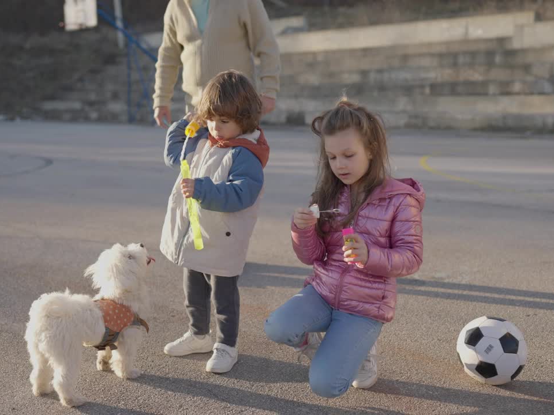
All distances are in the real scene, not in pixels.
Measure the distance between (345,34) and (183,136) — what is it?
62.6 feet

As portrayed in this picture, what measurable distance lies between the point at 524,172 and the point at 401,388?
779cm

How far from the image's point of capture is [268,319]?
3.27 m

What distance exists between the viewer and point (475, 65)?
18714mm

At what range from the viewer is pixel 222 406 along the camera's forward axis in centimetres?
315

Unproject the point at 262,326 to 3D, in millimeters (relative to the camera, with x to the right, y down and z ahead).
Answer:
(-87, 730, 4191)

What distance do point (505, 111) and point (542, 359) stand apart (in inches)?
594

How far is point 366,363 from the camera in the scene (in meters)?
3.31

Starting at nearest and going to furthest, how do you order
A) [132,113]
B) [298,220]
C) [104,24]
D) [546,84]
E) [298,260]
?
[298,220]
[298,260]
[546,84]
[132,113]
[104,24]

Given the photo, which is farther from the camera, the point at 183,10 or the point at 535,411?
the point at 183,10

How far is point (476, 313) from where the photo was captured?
439 cm

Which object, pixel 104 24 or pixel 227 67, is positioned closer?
pixel 227 67

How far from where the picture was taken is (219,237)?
3456 millimetres

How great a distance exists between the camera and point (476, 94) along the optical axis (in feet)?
60.4

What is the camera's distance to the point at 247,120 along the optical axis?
3368mm

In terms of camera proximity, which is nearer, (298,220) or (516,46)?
(298,220)

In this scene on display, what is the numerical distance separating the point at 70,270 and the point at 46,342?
248 cm

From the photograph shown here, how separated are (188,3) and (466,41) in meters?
16.1

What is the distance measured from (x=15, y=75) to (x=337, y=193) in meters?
29.0

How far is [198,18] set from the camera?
15.2 ft

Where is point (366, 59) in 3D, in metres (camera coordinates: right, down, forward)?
(2.71, -4.50, 20.92)

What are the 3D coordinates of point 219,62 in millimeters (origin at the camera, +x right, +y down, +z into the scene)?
(-386, -976, 4592)

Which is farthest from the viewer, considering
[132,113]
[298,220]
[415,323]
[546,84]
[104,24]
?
[104,24]
